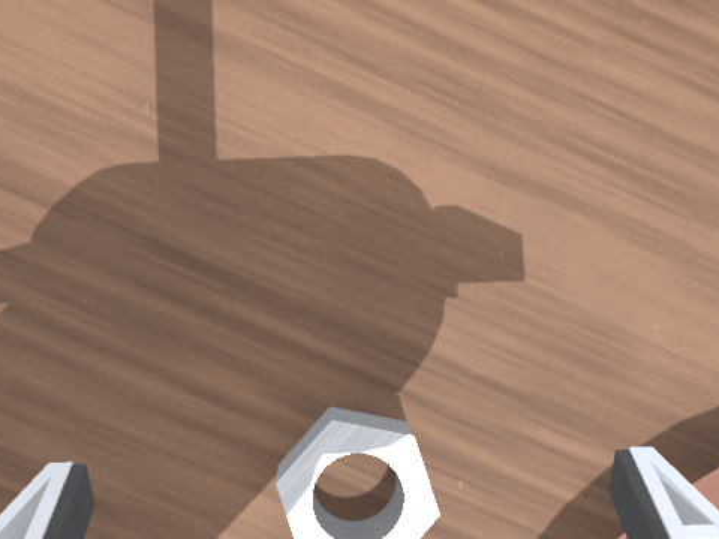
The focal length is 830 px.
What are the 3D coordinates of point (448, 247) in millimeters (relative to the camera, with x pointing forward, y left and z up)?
(241, -26, 6)

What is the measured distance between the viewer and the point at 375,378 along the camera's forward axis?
0.787 feet

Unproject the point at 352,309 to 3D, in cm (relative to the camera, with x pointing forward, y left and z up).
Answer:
(23.9, 0.2, -1.1)

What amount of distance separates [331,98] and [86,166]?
0.07 m

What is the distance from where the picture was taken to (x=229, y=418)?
0.24m

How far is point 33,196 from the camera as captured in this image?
23.4 cm

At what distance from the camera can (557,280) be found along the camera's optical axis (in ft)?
0.80

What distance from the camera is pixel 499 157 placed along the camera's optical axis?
24.1cm

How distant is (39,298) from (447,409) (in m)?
0.12

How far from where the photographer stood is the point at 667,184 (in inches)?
9.62

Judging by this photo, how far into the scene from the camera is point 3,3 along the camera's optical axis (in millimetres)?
232

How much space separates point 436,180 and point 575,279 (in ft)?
0.16

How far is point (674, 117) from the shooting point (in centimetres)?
24.4

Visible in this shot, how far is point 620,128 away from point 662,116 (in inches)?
0.51
